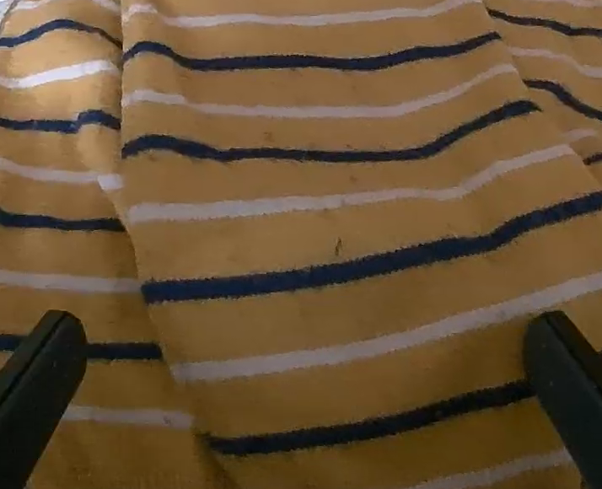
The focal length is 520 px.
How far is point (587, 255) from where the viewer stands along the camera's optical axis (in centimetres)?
12.3

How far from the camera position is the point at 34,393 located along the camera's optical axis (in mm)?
86

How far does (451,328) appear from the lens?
12.3 centimetres

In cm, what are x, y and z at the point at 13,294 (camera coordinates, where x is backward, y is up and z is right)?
(-14.1, -1.8, -8.7)

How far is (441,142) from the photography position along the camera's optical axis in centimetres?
15.1

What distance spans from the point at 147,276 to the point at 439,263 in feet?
0.244

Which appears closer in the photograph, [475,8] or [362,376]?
[362,376]

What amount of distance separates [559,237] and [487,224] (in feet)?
0.066

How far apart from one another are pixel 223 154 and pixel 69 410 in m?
0.089

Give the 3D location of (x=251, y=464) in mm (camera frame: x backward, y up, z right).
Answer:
(-123, -56, -12)

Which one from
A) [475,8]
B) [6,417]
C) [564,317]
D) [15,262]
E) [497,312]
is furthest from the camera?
[475,8]

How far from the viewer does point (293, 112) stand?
15.9cm

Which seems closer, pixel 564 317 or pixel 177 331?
pixel 564 317

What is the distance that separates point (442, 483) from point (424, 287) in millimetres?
50

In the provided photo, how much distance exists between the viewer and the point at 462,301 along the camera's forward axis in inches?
4.92

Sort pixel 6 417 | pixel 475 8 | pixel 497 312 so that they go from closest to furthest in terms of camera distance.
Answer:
pixel 6 417
pixel 497 312
pixel 475 8

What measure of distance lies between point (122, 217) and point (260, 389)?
0.061 metres

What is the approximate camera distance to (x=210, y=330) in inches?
5.00

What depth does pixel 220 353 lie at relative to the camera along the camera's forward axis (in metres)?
0.126

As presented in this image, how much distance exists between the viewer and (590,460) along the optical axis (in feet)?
0.256

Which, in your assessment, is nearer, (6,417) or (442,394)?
(6,417)

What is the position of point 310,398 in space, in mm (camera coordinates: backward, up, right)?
(-123, -37, 2)

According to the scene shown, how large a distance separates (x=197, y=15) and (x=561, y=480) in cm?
18.8
